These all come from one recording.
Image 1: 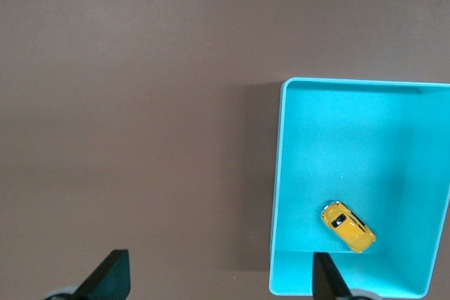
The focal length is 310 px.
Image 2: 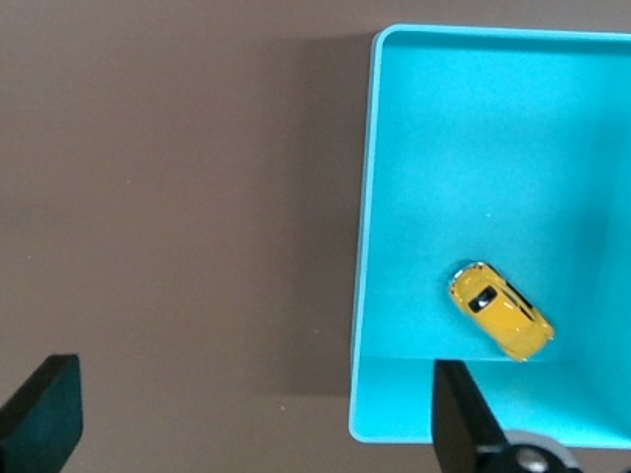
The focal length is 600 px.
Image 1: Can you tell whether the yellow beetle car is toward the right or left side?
Right.

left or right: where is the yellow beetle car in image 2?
Right.

